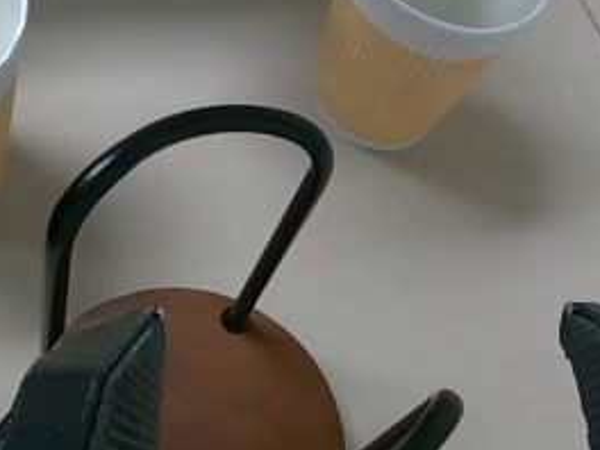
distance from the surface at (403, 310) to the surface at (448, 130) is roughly 9 cm
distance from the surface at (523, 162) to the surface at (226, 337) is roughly 16 cm
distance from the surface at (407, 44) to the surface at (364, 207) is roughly 7 cm
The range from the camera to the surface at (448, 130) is 38 cm.
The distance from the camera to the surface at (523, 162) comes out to 39 cm.
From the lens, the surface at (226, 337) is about 30 cm away.
